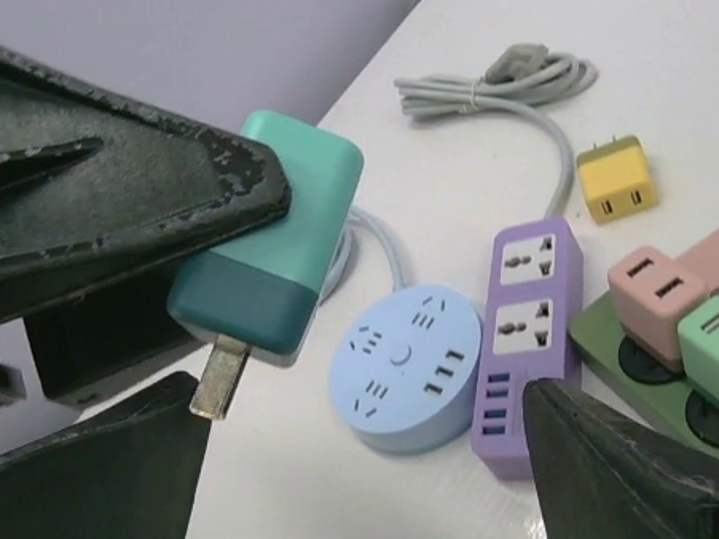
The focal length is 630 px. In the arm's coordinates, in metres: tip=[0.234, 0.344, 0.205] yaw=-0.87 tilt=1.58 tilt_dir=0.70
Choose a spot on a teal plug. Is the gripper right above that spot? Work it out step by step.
Teal plug: at (246, 294)
Spot straight below the gripper: (364, 392)
Offset right in the picture: about 0.001 m
Offset up in the picture: about -0.003 m
Picture right, in the arm's axes = (cos(yaw), sin(yaw)) = (cos(-0.87), sin(-0.87)) = (0.645, -0.764)
Picture up, in the arm's axes = (-sin(yaw), cos(yaw)) = (0.764, 0.645)
Move = offset right * picture right + offset up * picture up = 0.001 * (0.645, -0.764) + (-0.003) * (0.764, 0.645) = (-0.002, -0.003) m
New position = tip + move = (0.234, 0.344) + (-0.002, -0.003) = (0.232, 0.341) m
Distance to move = sqrt((-0.002)^2 + (-0.003)^2) = 0.004 m
Lined up (within 0.02 m)? 0.004 < 0.02, so yes
